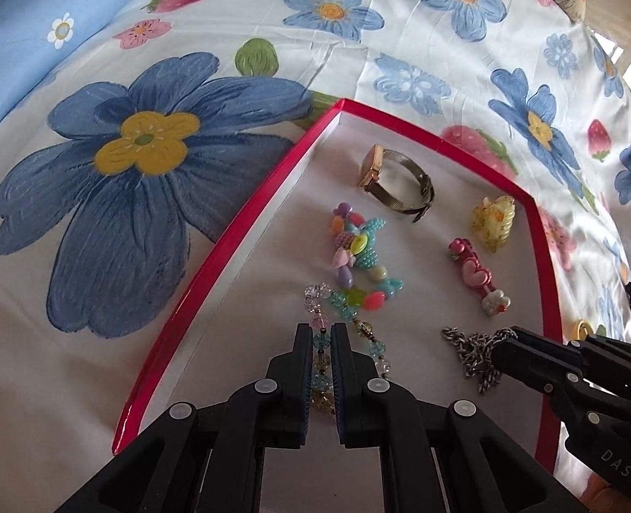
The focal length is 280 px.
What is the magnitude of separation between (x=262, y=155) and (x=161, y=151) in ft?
0.239

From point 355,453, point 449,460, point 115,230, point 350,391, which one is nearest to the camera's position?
point 449,460

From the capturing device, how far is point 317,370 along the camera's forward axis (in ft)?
0.385

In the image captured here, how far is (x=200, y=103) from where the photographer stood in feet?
0.631

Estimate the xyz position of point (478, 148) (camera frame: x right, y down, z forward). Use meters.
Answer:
(0.186, -0.125, 0.264)

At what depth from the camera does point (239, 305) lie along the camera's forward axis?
5.20 inches

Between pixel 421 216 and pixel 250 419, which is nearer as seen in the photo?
pixel 250 419

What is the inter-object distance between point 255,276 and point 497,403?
0.161 metres

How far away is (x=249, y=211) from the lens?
136 millimetres

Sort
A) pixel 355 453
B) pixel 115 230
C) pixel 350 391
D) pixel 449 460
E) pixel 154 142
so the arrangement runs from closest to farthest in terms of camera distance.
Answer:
pixel 449 460 < pixel 350 391 < pixel 355 453 < pixel 115 230 < pixel 154 142

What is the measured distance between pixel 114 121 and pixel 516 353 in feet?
1.033

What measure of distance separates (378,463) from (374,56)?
38.4 cm

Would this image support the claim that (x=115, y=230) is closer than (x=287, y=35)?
Yes

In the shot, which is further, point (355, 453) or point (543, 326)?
point (543, 326)

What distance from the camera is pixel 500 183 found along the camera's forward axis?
217 millimetres

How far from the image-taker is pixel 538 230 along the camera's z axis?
189 mm

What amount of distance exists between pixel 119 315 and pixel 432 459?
138mm

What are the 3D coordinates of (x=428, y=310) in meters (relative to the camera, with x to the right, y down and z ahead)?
(0.065, 0.031, 0.151)

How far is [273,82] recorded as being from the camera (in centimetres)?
22.8

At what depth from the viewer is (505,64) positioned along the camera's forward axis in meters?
0.316

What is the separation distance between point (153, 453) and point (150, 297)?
84mm

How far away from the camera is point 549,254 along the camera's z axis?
16.5 centimetres

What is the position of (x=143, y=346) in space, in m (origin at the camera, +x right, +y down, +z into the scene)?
(-0.078, 0.041, 0.105)
